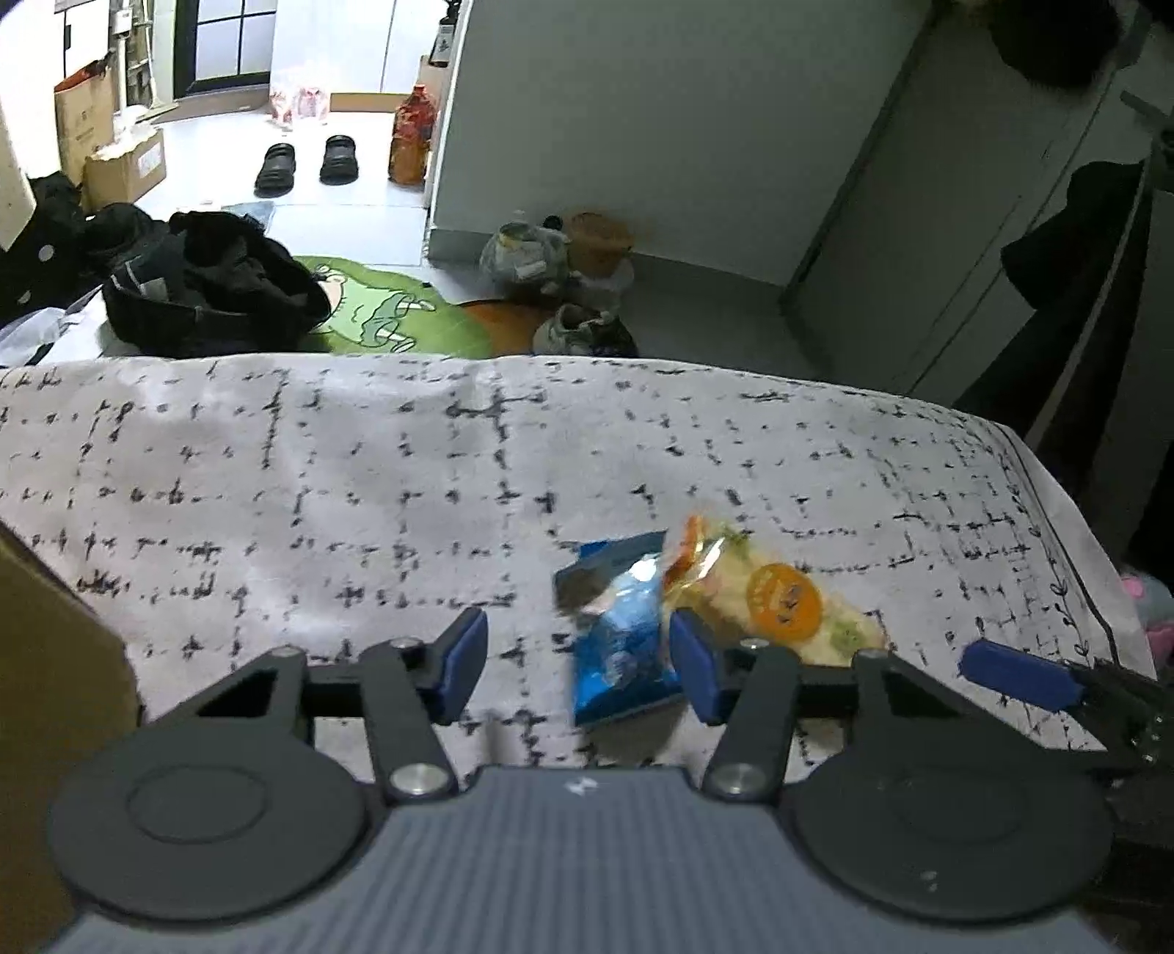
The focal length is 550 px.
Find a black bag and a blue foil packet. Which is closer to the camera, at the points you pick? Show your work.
Black bag: at (218, 286), depth ≈ 66.1 cm
Blue foil packet: at (625, 674), depth ≈ 16.3 cm
Comparison: 16.3 < 66.1
Closer to the camera: blue foil packet
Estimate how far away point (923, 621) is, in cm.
21.7
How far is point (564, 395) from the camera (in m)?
0.251
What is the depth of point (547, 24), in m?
0.735
